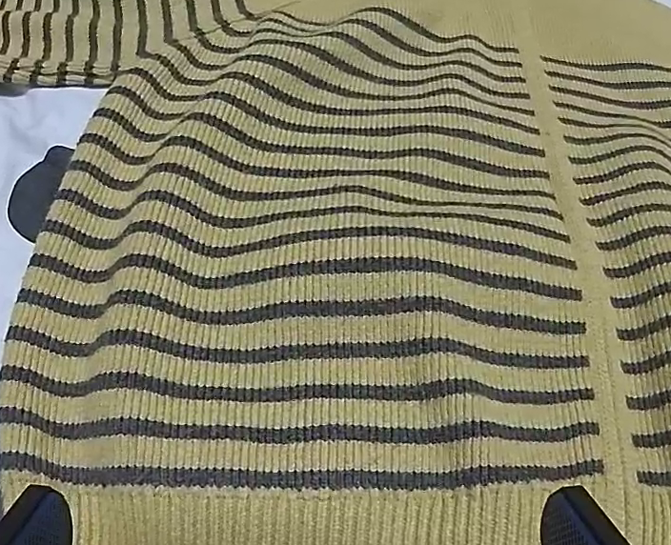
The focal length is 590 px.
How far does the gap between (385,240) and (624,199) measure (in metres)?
0.134

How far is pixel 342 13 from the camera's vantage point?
351 millimetres

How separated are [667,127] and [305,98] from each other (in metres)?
0.231

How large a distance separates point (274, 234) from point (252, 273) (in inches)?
0.89

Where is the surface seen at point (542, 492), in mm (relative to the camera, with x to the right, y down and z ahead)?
(75, 77, 192)

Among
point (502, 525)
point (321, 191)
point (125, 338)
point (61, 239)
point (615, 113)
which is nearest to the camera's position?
point (502, 525)

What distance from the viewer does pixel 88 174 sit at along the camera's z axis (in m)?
0.263

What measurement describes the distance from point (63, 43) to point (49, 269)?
19.4cm

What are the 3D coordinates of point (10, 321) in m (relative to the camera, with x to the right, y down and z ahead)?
(-0.134, 0.018, 0.217)

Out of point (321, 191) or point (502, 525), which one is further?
point (321, 191)

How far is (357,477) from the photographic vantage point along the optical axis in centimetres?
19.5

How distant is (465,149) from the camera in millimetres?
301

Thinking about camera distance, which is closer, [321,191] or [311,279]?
[311,279]

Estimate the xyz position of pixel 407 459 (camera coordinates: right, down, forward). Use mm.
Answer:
(26, 66, 201)

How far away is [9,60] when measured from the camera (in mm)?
324

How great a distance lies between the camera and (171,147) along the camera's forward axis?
0.273 m

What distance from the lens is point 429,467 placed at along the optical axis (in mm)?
200

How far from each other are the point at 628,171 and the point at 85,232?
276mm

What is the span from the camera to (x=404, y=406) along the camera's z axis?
0.214 meters

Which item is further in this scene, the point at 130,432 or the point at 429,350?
the point at 429,350

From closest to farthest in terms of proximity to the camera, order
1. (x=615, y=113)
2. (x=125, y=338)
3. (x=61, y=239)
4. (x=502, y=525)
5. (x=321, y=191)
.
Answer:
1. (x=502, y=525)
2. (x=125, y=338)
3. (x=61, y=239)
4. (x=321, y=191)
5. (x=615, y=113)

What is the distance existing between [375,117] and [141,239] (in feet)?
0.474

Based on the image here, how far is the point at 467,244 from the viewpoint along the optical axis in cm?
25.4
